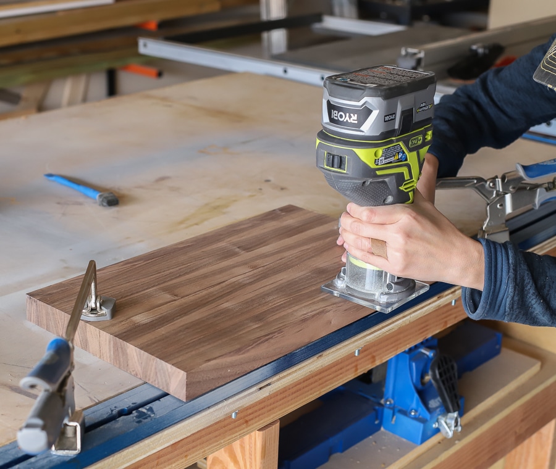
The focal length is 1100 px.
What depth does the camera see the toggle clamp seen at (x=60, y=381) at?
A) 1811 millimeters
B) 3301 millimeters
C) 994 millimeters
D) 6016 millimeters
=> C
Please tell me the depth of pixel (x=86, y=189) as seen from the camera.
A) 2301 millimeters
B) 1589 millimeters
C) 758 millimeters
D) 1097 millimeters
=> B
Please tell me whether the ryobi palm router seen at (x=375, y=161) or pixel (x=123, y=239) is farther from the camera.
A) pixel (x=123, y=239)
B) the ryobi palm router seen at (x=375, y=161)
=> A
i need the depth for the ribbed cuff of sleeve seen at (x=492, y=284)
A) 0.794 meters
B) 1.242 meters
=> B
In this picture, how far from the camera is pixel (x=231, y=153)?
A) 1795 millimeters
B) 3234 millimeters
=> A
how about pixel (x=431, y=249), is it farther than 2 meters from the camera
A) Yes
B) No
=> B
